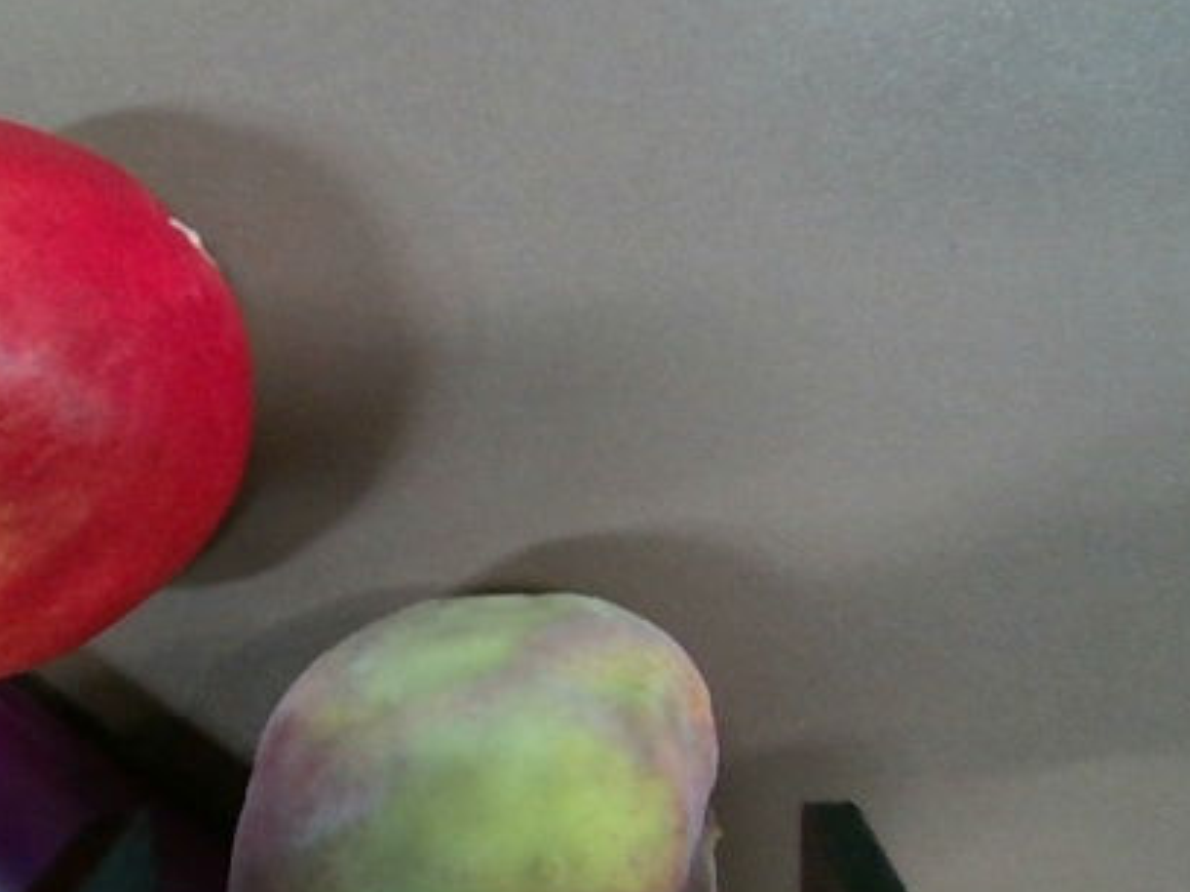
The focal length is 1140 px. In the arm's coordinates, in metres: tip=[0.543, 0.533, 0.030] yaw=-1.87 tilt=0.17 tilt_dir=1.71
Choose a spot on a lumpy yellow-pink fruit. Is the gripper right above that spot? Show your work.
Lumpy yellow-pink fruit: at (475, 867)
Going straight down, the gripper lands at: (479, 829)
Gap right in the image ≈ 0.008 m
Gap up in the image ≈ 0.017 m (as if seen from straight overhead; perspective puts the point's pixel below the landing spot)
Image right, in the arm's axes = (cos(yaw), sin(yaw)) = (cos(-1.87), sin(-1.87)) = (-0.295, -0.956)
Image up, in the arm's axes = (-sin(yaw), cos(yaw)) = (0.956, -0.295)
Move = gap right × image right + gap up × image up = 0.008 × (-0.295, -0.956) + 0.017 × (0.956, -0.295) = (0.014, -0.013) m
Target = tip + move = (0.543, 0.533) + (0.014, -0.013) = (0.557, 0.520) m
Distance to move = √(0.014² + (-0.013)²) = 0.019 m
Lined up (within 0.02 m)? 0.019 < 0.02, so yes
